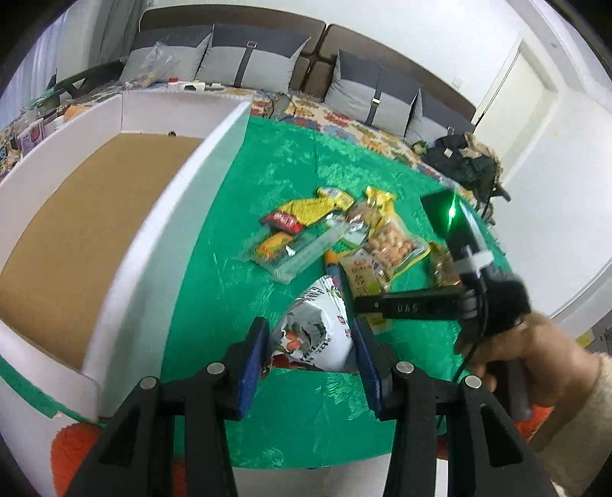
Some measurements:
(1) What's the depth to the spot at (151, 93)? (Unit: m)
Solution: approximately 0.30 m
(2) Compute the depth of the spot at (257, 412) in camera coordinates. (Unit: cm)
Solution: approximately 17 cm
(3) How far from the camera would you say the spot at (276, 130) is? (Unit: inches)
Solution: approximately 21 in
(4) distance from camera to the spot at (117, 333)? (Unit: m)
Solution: approximately 0.08 m
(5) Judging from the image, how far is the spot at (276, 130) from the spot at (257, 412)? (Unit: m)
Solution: approximately 0.58 m
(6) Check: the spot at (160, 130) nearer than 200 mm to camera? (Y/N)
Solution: N
